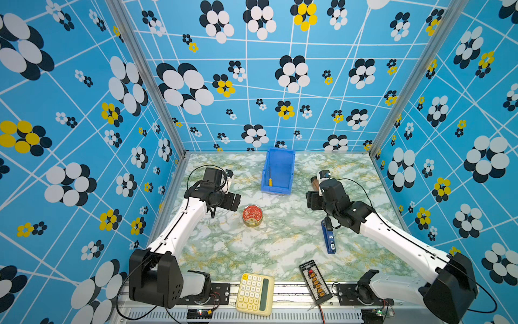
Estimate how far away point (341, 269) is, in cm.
80.7
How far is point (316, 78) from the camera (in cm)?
92.1
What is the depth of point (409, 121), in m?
0.96
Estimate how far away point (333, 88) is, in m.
0.96
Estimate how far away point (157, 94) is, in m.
0.95
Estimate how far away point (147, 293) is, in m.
0.42
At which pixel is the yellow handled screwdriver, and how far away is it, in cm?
(271, 182), 106.3 cm
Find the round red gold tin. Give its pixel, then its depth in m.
(252, 215), 0.920 m
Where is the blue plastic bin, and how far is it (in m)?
(279, 168), 1.165 m
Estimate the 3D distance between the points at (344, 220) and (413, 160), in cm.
62.1
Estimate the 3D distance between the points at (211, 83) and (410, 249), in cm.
96.5
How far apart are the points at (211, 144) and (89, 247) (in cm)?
75.7
